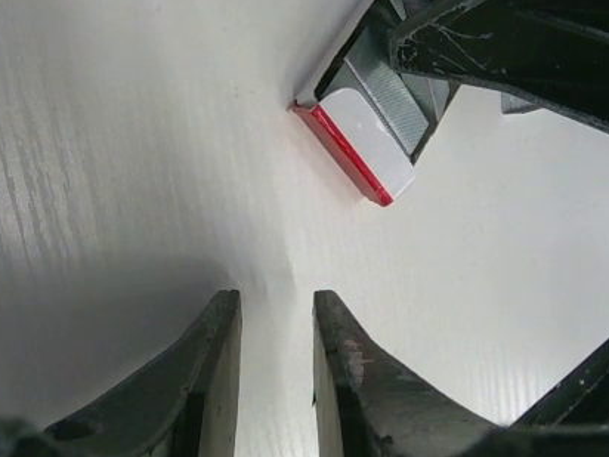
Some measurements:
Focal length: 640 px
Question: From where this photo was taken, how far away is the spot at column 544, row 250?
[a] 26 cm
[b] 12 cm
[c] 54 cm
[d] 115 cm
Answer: a

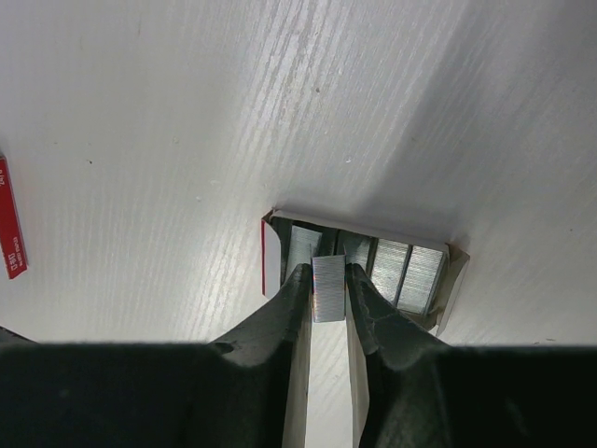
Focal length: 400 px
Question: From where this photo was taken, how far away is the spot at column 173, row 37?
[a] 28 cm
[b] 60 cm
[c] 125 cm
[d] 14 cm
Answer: d

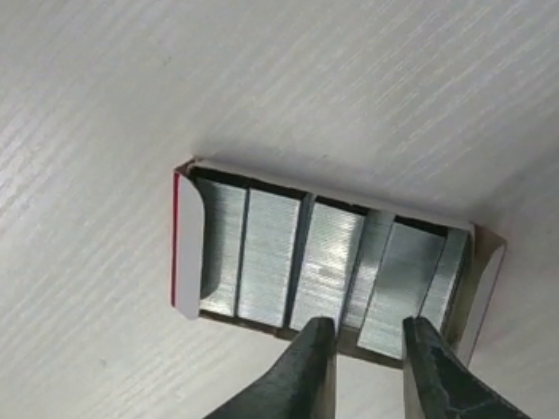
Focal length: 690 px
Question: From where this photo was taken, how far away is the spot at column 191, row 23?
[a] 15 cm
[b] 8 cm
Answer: a

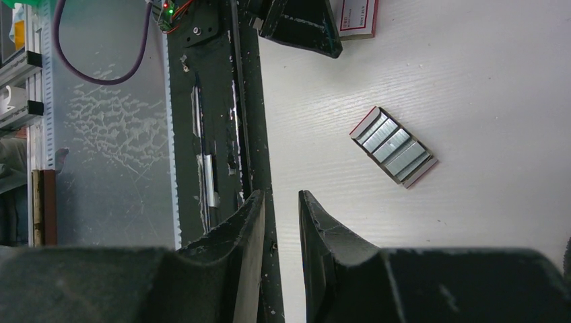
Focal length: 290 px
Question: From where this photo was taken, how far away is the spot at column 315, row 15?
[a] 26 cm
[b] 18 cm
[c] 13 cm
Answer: a

